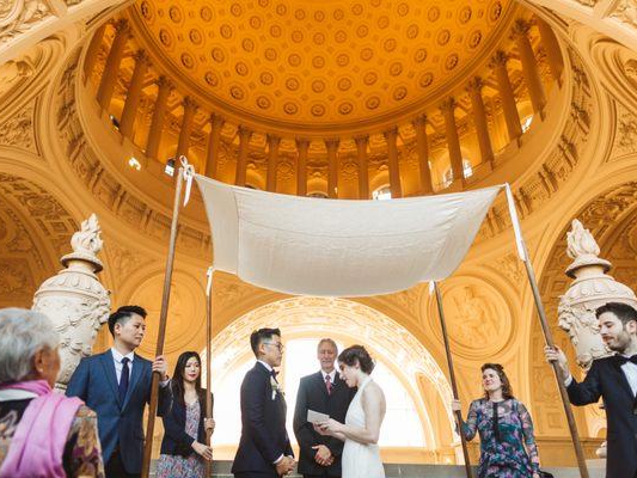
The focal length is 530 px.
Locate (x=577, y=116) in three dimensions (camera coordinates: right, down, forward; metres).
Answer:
(5.44, -2.57, 11.33)

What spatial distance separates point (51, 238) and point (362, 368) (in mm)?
10230

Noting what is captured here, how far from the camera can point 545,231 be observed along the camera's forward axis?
12.8 metres

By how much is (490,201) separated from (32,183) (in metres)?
9.04

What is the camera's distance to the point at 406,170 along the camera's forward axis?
18.3 m

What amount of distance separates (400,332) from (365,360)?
1179 centimetres

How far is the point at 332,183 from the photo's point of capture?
1689cm

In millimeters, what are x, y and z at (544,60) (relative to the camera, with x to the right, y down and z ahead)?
(6289, -4978, 15028)

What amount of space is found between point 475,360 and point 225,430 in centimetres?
919

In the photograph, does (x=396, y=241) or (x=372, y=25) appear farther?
(x=372, y=25)

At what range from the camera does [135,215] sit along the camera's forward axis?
533 inches

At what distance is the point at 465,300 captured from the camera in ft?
48.3

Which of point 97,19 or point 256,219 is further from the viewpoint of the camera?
point 97,19

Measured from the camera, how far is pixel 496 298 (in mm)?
14142

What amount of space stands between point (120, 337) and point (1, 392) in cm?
210

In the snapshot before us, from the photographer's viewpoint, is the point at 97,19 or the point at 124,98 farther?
the point at 124,98

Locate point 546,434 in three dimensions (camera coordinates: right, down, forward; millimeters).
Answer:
(5489, 4701, 12980)

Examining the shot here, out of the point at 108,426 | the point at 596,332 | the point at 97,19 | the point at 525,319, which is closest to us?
the point at 108,426

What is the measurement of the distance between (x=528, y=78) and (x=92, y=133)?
1091 cm

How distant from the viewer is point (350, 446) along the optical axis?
3.99 meters

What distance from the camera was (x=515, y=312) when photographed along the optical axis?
45.3 ft

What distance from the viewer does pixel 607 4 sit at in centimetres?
662

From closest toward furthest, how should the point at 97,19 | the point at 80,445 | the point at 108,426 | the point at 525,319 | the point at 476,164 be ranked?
the point at 80,445 < the point at 108,426 < the point at 97,19 < the point at 525,319 < the point at 476,164
